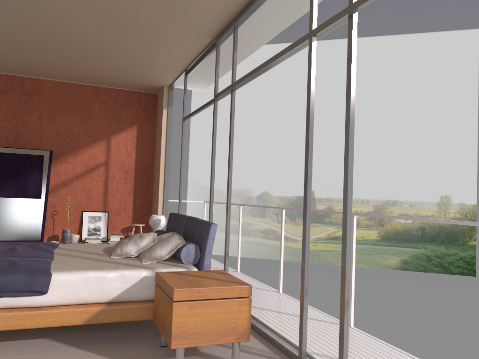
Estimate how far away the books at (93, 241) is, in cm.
726.4
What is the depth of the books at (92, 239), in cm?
726.9
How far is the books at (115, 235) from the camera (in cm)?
740.2
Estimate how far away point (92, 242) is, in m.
7.249
